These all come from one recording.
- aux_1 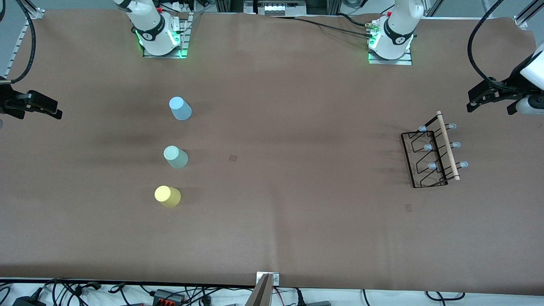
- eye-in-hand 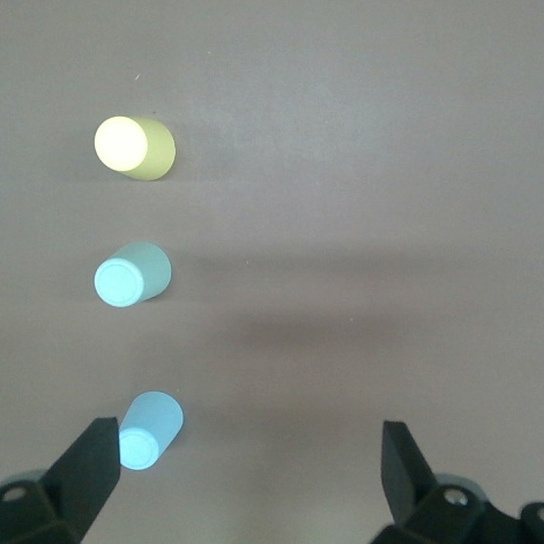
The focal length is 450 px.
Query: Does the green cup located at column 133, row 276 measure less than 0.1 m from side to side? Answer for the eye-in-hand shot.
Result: Yes
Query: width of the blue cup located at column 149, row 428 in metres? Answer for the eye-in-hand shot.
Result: 0.064
